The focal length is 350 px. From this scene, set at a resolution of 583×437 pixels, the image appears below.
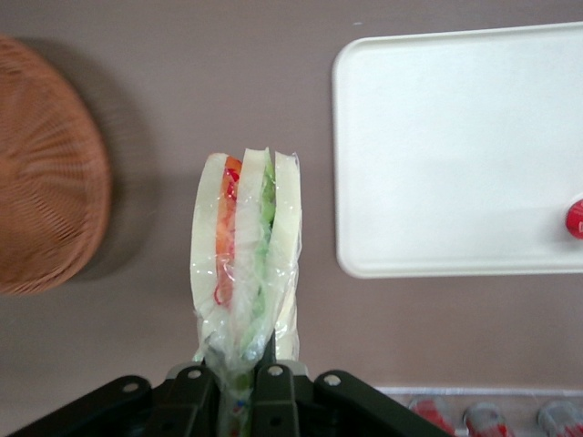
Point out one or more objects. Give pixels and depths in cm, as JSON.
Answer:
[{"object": "tray", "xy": [437, 164], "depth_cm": 39.6}, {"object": "sandwich", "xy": [243, 259], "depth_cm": 13.4}, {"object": "reddish-brown wicker basket", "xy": [46, 173], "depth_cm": 42.4}]

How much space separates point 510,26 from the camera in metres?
0.355

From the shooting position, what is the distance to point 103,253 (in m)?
0.460

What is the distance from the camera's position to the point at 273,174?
0.524 feet

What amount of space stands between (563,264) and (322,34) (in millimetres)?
384

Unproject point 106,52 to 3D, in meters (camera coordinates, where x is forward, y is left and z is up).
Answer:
(0.392, 0.210, 0.191)

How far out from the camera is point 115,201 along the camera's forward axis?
0.439m

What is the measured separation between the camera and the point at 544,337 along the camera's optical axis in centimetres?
44.6

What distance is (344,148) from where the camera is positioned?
1.311ft

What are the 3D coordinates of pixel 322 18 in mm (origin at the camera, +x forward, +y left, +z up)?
(368, -29, 214)

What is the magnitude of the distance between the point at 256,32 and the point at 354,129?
0.148 meters

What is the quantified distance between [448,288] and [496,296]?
5.9 cm

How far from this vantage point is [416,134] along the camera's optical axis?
389 millimetres

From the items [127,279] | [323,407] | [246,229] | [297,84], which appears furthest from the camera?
[127,279]

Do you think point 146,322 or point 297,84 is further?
point 146,322

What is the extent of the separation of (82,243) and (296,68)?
0.309m

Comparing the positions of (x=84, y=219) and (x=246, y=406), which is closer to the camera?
(x=246, y=406)

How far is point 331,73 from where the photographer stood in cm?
38.1
